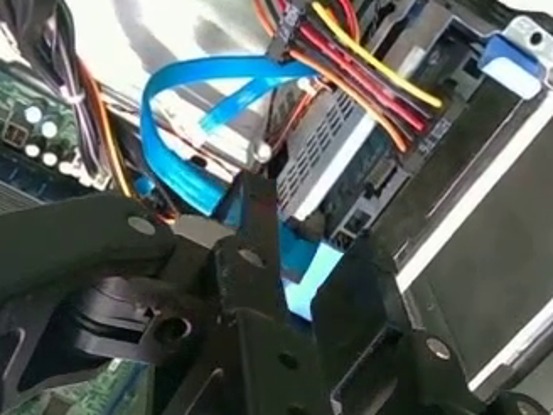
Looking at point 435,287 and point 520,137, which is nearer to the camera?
point 520,137

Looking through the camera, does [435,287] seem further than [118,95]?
No

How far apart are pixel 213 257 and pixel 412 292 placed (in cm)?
22.2

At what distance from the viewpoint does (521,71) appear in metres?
0.18

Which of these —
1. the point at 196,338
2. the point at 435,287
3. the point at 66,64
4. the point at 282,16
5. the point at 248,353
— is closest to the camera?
the point at 248,353

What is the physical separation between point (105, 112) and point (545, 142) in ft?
0.61

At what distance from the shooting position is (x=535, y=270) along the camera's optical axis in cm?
24.7

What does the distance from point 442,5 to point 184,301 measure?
136 millimetres

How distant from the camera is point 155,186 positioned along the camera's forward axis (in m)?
0.29

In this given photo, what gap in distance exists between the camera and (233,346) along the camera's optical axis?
0.296 ft

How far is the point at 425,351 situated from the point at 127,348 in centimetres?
5.2

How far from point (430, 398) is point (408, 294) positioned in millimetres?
220

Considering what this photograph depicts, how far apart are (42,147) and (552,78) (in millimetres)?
237

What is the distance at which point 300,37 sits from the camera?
0.19 m

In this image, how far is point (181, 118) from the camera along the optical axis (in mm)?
284

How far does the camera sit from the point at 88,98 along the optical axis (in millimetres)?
269

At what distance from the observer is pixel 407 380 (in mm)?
109

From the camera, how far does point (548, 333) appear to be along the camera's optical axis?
0.21 metres

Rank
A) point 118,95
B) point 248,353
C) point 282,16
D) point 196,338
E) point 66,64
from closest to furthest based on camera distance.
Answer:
point 248,353, point 196,338, point 282,16, point 66,64, point 118,95

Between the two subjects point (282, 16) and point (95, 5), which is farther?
point (95, 5)

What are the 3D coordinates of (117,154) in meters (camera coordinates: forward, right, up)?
(0.284, -0.067, 0.022)

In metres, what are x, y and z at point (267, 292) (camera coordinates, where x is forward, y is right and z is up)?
(0.107, -0.002, -0.014)

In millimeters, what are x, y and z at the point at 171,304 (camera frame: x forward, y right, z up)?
(104, -17, -15)
